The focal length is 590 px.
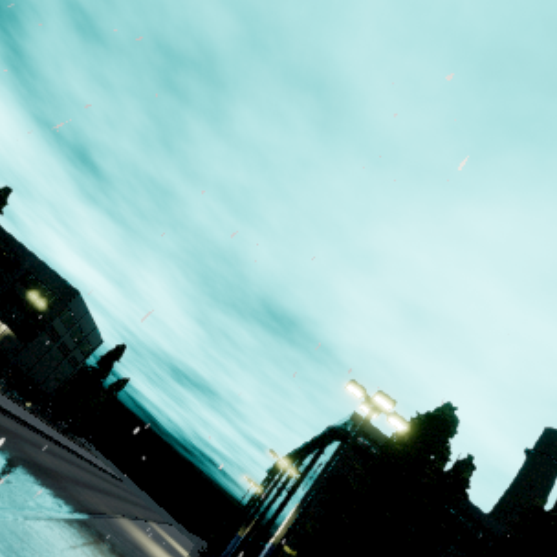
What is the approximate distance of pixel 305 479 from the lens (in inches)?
2026

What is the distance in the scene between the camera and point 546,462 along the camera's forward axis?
5190 cm

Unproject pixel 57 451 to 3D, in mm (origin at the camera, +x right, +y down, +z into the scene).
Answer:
(-19453, 14977, 50164)

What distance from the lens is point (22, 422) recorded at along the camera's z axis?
152 ft

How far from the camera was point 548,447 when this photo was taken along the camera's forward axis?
5263cm

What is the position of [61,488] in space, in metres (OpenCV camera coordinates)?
(-11.57, 10.98, 30.42)

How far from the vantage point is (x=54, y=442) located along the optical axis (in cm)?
5533

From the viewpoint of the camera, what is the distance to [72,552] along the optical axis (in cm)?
1688

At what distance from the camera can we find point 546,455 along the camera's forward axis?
5208 cm

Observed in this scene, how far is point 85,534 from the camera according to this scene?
849 inches

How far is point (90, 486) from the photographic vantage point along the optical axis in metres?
45.7

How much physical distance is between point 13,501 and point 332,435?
28.3 m

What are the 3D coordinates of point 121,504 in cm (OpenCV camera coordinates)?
(-1507, 2125, 5509)
